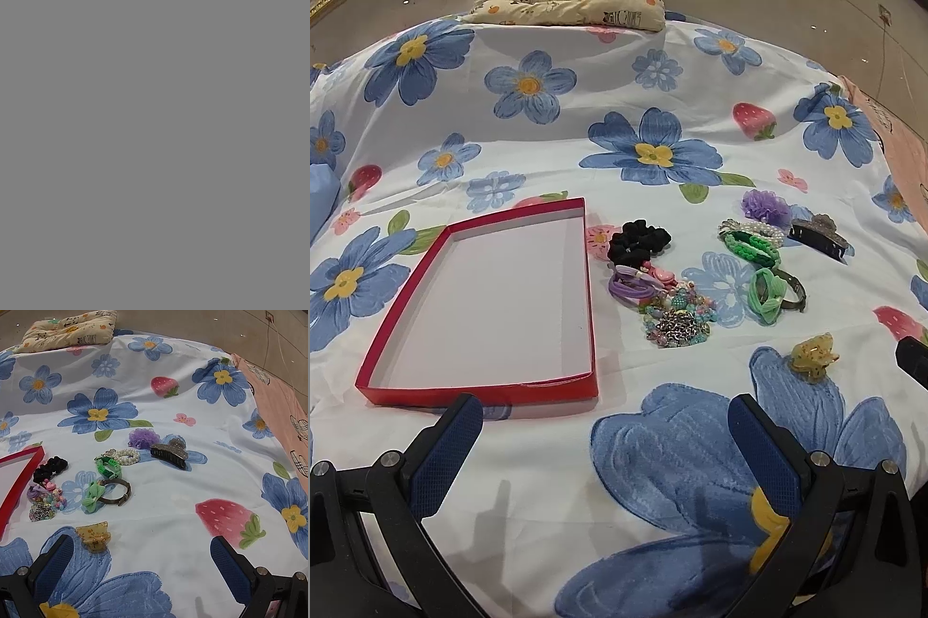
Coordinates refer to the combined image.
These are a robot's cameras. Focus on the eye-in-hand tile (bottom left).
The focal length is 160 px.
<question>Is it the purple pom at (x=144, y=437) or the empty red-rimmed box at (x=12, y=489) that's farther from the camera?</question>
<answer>the purple pom</answer>
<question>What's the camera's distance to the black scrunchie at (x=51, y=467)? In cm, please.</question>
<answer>31.3 cm</answer>
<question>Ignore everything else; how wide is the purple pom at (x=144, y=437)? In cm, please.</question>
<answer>7.8 cm</answer>
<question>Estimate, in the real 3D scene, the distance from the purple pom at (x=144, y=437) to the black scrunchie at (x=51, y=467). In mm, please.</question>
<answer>226 mm</answer>
